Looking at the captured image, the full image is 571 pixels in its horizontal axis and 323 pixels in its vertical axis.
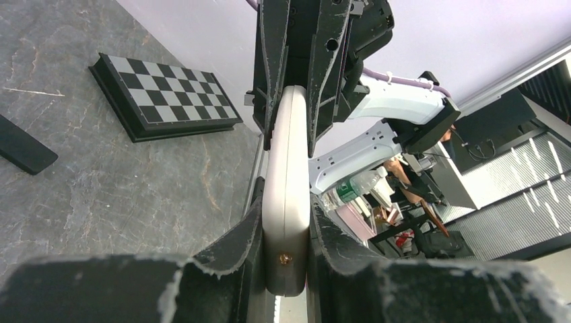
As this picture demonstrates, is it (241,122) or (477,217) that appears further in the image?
(477,217)

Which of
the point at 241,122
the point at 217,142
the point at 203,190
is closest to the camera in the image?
the point at 203,190

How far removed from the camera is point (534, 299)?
0.031 m

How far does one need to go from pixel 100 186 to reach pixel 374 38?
1.325ft

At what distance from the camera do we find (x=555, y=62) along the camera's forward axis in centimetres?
74.2

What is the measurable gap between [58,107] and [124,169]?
0.125 m

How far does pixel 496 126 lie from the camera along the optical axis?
0.923 meters

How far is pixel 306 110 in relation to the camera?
0.176 m

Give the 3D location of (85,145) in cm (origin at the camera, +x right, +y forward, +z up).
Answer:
(-29.9, 42.0, 2.5)

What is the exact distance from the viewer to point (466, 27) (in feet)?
2.352

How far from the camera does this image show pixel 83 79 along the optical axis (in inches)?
18.88

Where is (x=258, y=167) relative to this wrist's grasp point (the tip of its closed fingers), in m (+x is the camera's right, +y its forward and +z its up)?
(-0.082, 0.633, 0.006)

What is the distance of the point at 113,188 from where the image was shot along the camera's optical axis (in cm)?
42.1

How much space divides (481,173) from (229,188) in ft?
14.224

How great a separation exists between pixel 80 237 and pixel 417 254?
3.939 metres

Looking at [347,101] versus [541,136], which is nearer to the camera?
[347,101]

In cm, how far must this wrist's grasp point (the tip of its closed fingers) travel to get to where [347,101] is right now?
23.9

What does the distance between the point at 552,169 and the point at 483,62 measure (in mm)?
3938

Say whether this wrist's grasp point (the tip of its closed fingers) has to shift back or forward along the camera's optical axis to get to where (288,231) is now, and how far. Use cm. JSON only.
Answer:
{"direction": "back", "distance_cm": 5.2}

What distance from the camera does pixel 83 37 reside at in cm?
52.7

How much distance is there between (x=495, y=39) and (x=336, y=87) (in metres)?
0.744

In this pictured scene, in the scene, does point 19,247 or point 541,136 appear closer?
point 19,247

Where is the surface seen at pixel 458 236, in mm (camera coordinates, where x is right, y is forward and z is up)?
(2088, 3592, -922)

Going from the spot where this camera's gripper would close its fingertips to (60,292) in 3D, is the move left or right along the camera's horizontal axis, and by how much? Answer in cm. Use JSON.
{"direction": "left", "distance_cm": 2.3}

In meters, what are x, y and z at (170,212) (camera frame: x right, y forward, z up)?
(-0.197, 0.479, -0.083)

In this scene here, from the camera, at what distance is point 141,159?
48.8cm

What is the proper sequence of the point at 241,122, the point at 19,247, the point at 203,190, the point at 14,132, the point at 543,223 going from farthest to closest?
the point at 543,223 > the point at 241,122 > the point at 203,190 > the point at 14,132 > the point at 19,247
